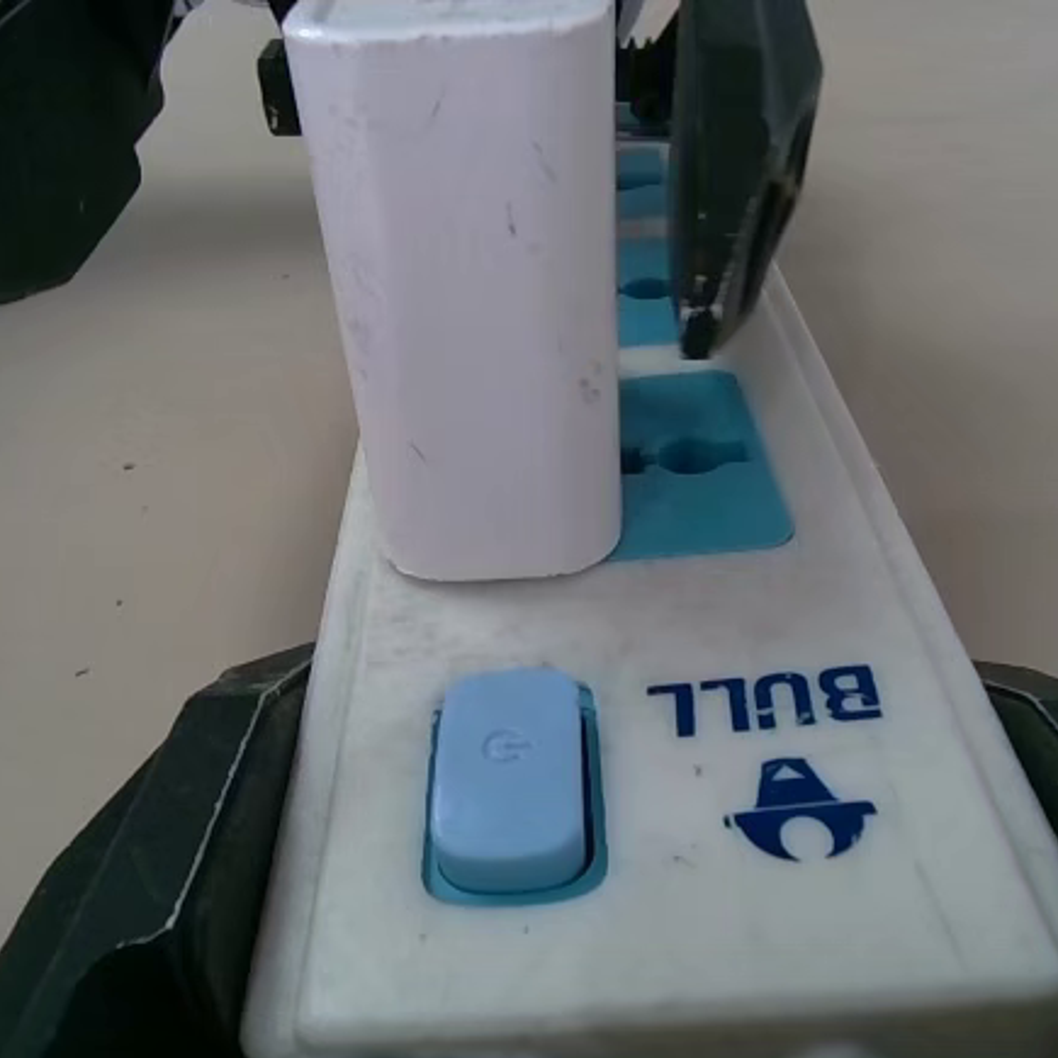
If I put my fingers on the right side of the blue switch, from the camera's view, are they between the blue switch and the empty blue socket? Yes.
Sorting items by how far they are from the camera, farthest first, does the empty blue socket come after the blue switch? No.
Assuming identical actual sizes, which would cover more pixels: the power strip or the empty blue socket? The power strip.
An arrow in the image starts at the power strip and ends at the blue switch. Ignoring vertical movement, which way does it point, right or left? Left.
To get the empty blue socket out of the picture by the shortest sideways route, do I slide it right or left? Right.
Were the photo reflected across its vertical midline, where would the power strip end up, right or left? Left.
